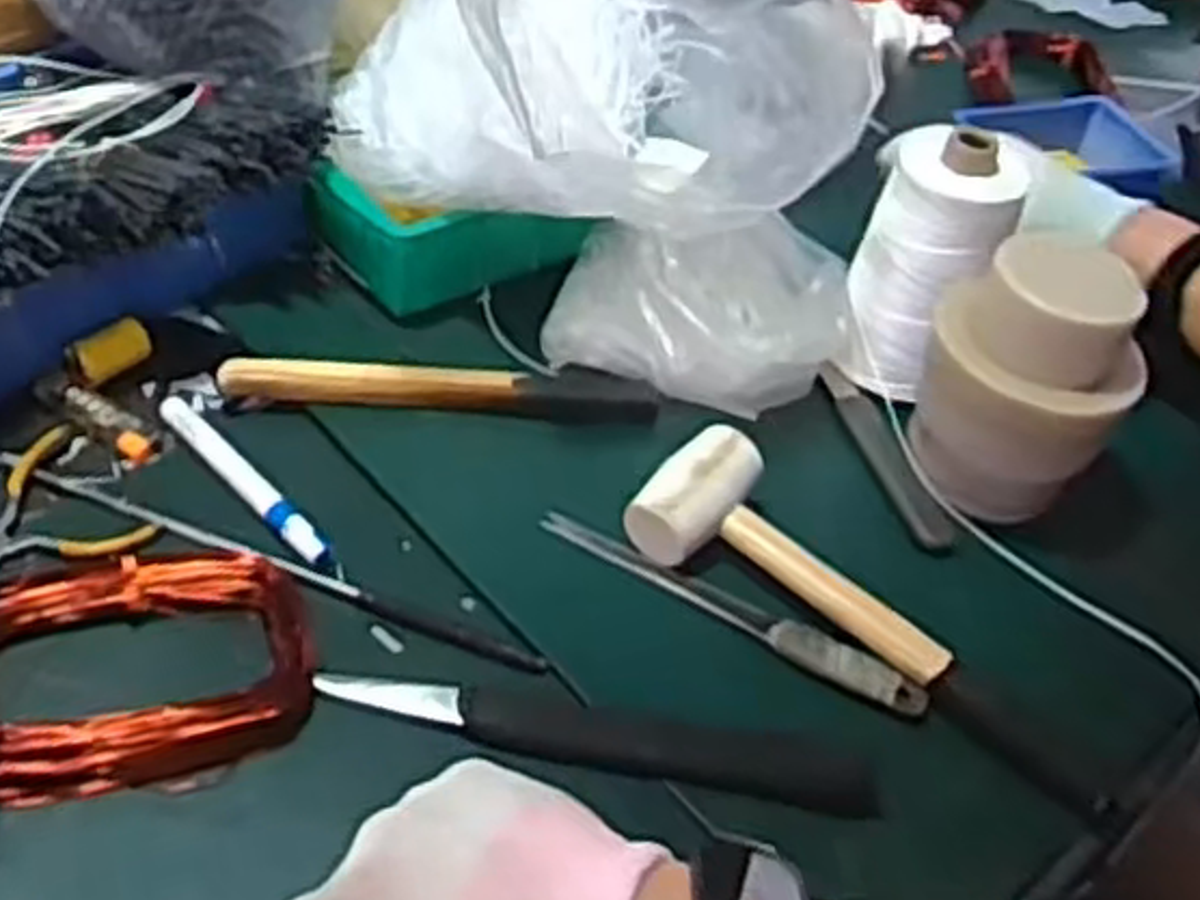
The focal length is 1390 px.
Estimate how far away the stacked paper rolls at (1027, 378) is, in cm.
77.9
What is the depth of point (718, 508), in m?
0.697
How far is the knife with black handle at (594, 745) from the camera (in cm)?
66.6
